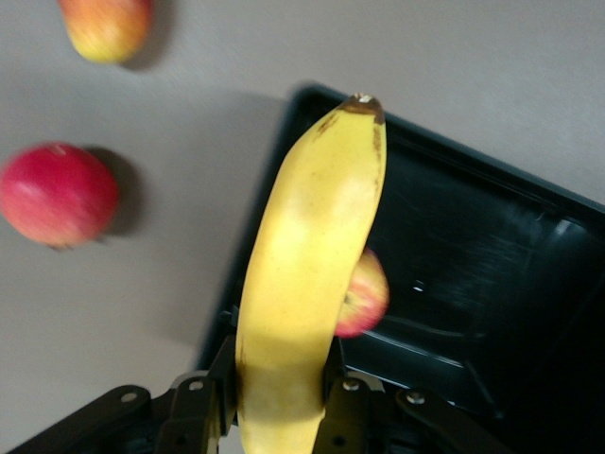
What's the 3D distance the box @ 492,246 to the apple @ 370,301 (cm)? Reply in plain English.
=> Measured point to point, the box @ 492,246 and the apple @ 370,301 are 13.4 centimeters apart.
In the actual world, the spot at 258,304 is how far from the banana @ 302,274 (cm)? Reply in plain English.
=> Taking depth into account, the spot at 258,304 and the banana @ 302,274 are 2.0 centimeters apart.
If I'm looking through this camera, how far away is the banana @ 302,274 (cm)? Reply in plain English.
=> The depth of the banana @ 302,274 is 12.2 centimeters.
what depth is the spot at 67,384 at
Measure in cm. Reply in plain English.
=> The range from the camera to the spot at 67,384 is 40.2 centimeters.
